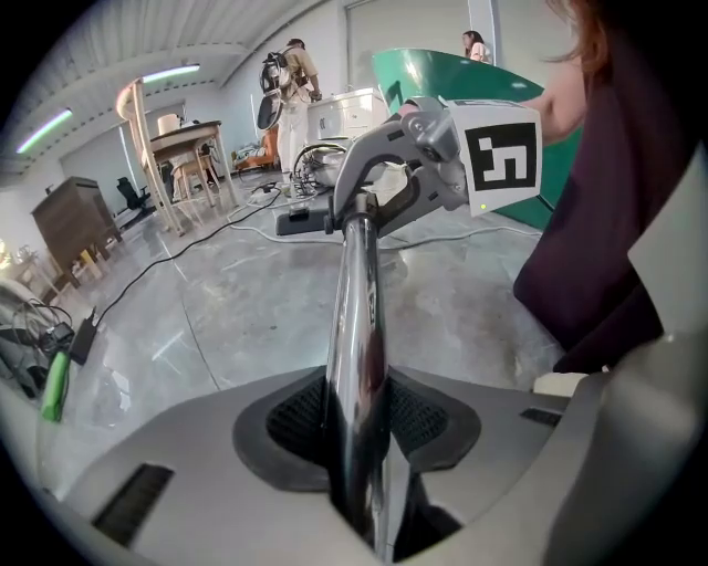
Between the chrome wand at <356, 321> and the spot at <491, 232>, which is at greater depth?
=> the spot at <491, 232>
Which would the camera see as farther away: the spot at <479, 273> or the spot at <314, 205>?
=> the spot at <314, 205>
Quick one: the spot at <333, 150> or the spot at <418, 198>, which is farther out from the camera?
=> the spot at <333, 150>
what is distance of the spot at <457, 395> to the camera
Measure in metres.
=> 0.056 m
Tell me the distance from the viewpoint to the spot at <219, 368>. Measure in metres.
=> 0.161 m
